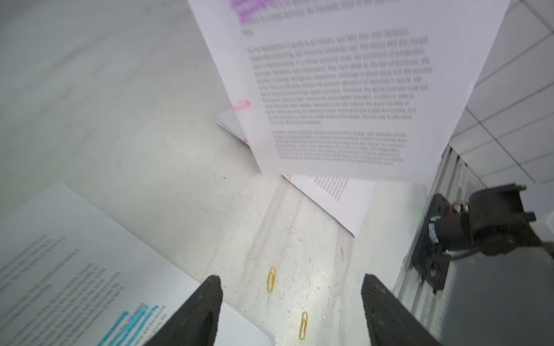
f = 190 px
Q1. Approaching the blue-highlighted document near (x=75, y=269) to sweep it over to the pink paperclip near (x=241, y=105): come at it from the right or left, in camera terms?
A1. left

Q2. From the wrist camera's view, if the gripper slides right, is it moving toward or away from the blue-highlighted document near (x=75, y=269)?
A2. away from

